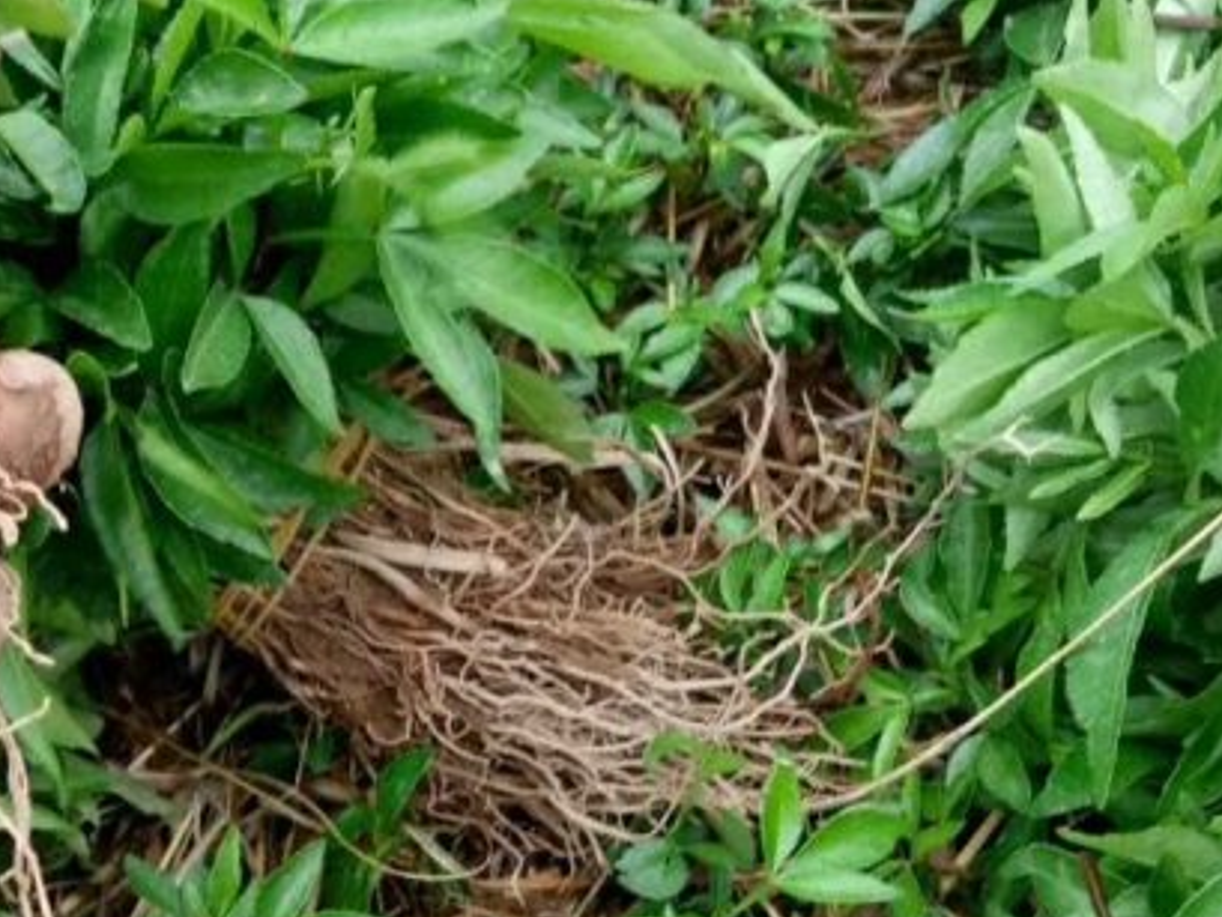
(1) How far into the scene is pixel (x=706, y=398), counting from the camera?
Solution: ~561 mm.
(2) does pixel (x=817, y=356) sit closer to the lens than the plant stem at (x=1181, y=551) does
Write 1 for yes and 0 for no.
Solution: 0
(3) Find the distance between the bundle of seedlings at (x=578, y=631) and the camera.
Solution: ~511 mm.
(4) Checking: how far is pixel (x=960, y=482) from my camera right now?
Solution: ~537 mm.
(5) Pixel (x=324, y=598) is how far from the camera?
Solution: ~503 mm.
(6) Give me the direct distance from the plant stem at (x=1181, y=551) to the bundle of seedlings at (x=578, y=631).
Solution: ~106 mm.
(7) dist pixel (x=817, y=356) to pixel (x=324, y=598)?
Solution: ~126 mm.
